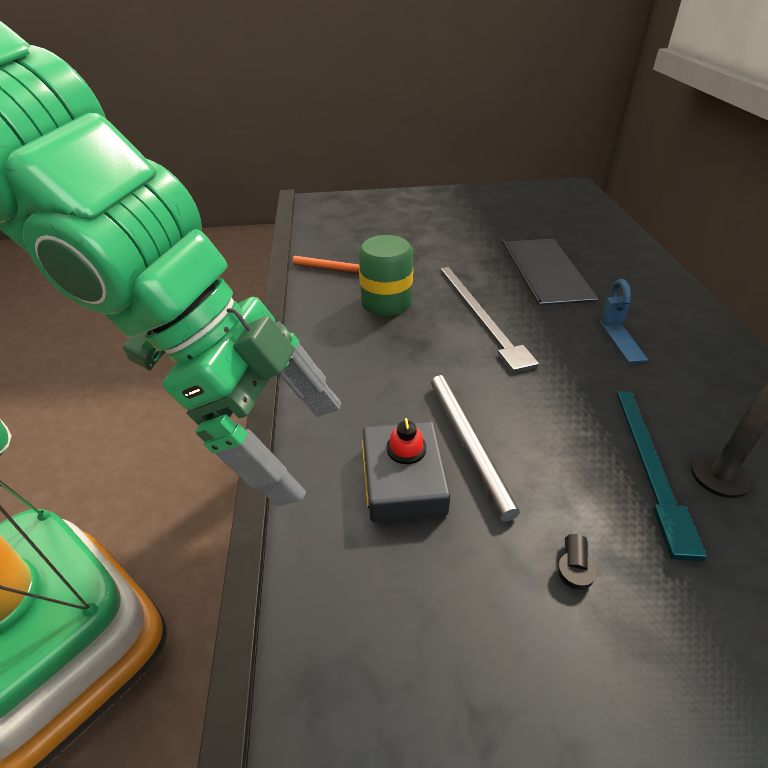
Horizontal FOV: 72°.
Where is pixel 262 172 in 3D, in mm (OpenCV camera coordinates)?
(-693, -1207, 2986)

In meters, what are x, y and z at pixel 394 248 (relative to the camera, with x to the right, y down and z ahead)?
(0.019, -0.245, 0.946)

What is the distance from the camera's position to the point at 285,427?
0.782 m

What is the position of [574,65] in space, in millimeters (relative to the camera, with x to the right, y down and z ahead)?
(1010, -1688, 2774)

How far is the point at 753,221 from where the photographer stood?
82.71 inches

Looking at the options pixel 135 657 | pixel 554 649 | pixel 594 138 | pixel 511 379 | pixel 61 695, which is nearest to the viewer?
pixel 554 649

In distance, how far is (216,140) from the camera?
2852 millimetres

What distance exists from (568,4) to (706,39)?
83.7 cm

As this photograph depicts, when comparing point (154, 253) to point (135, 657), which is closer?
point (154, 253)

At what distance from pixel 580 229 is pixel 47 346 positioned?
2.221 m

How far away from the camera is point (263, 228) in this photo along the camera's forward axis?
314.4cm

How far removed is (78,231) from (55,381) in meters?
2.157

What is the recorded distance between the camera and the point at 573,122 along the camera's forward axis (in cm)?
296.5

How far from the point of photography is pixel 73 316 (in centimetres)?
247.3

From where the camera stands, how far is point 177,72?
262.7cm

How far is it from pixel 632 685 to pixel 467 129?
2.983 m

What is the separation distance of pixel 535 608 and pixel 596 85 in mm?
3110

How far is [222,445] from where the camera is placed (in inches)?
14.87

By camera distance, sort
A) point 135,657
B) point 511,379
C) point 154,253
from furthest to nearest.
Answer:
point 135,657 > point 511,379 > point 154,253

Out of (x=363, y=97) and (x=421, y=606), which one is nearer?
(x=421, y=606)

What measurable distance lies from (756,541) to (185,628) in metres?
1.297

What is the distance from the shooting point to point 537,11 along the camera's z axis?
102.36 inches

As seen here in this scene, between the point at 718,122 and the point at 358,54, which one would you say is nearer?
the point at 718,122
